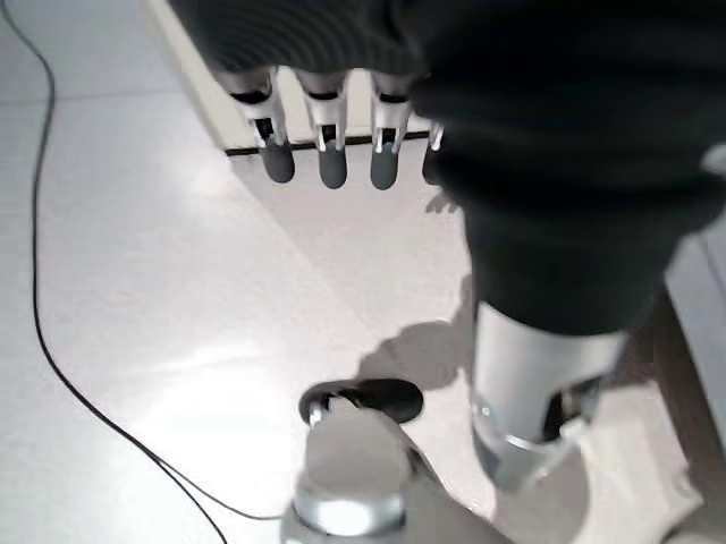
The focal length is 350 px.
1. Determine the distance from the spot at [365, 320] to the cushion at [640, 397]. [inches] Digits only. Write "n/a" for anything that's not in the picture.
n/a
